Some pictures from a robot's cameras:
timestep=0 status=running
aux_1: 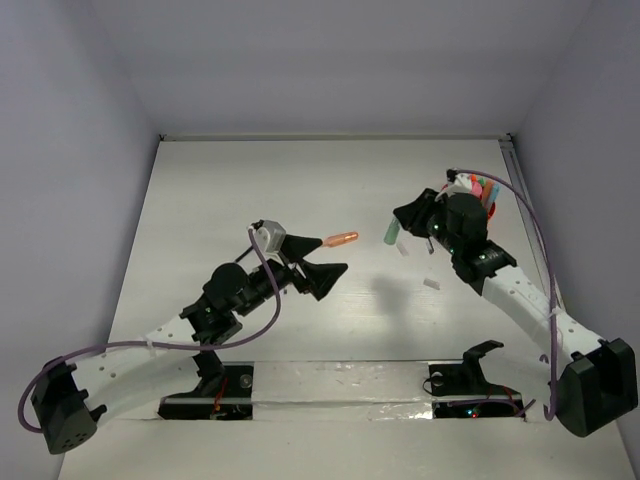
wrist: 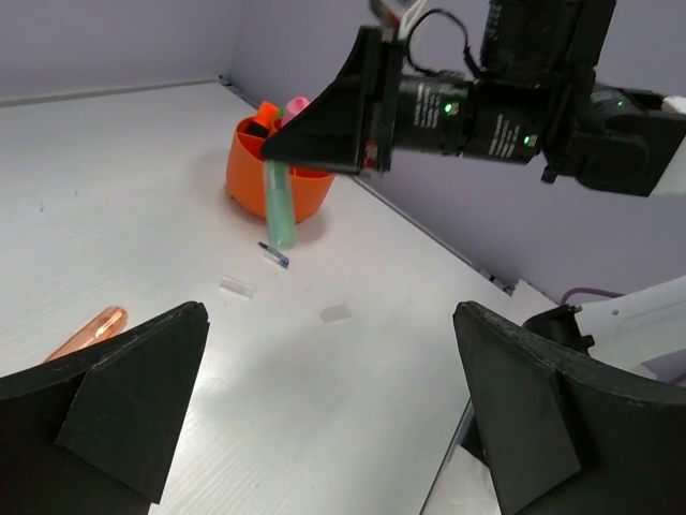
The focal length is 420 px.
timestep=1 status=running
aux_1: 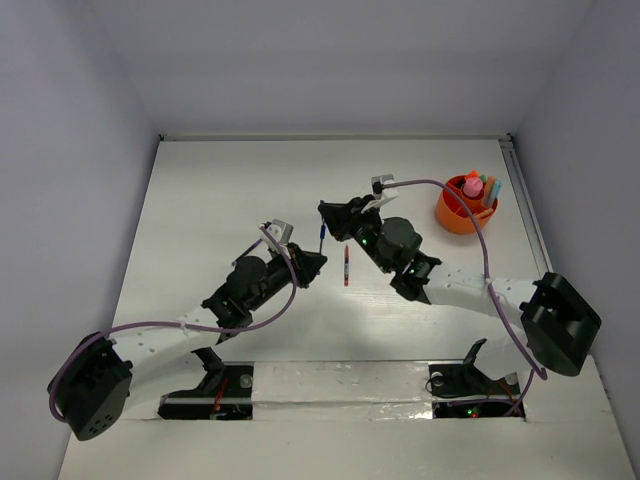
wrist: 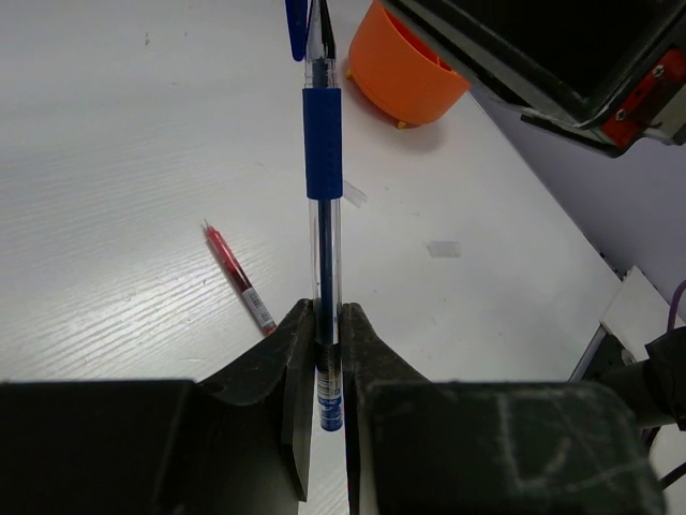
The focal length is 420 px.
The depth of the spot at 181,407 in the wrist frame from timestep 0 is 13 centimetres.
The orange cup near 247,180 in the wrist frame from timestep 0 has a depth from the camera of 55 centimetres.
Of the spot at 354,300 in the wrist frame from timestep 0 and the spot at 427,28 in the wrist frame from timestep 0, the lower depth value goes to the spot at 354,300 in the wrist frame from timestep 0.
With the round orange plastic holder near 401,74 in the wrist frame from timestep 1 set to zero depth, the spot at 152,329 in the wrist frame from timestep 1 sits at -17 centimetres.
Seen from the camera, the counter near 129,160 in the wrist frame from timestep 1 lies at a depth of 32 centimetres.
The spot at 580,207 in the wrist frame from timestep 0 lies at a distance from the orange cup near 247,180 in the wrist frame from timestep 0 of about 52 centimetres.
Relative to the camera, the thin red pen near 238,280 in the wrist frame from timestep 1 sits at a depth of 31 centimetres.
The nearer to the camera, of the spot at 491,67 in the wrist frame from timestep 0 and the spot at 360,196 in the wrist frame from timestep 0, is the spot at 491,67 in the wrist frame from timestep 0.
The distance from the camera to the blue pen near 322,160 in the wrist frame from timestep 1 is 12 centimetres.
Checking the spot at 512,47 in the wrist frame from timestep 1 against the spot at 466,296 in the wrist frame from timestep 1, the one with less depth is the spot at 512,47 in the wrist frame from timestep 1.
